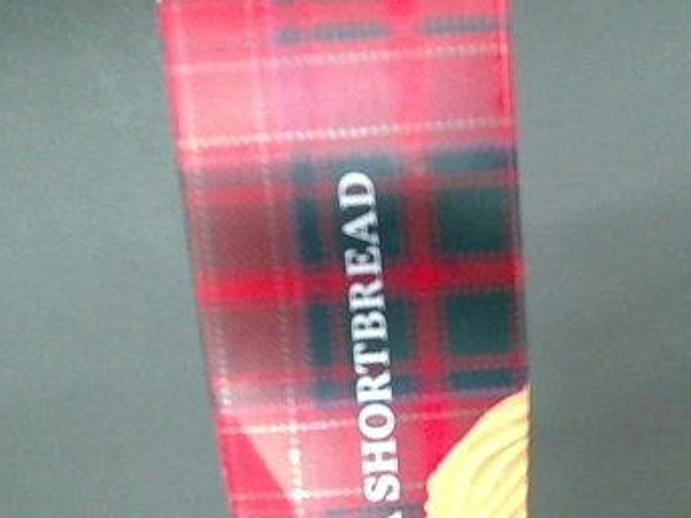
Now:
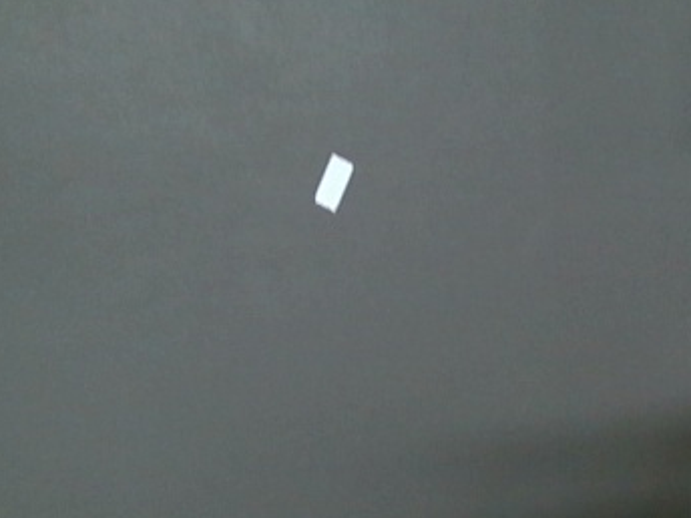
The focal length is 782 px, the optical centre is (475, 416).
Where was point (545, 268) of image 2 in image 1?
[552, 431]
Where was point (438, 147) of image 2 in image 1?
hidden
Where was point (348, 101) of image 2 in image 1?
hidden
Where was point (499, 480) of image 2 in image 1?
out of view
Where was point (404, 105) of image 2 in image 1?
hidden
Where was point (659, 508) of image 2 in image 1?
out of view
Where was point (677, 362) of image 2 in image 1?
out of view
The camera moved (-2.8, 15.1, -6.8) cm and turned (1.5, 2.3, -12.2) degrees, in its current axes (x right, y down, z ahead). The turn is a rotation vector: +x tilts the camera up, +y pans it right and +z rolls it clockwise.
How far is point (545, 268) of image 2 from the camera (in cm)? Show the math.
Same point in image 1: (552, 431)
Lens distortion: small
Corrected for the turn = (552, 431) rotated by (-1.5, -2.3, 12.2) degrees = (514, 464)
Disparity in y = 464 − 268 = 196 px
Pixels from centre = 464 − 416 = 48 px
Depth = (focal length × move down − pixels from centre × move ahead) ÷ disparity = (782 × 15.1 − 48 × (-6.8)) ÷ 196 = (11808.2 − (-326.4)) ÷ 196 = 12134.6 ÷ 196 = 61.9 cm
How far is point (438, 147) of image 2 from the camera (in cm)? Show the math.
Same point in image 1: hidden, so can't triangulate
Estimated depth ≈ 58.7 cm
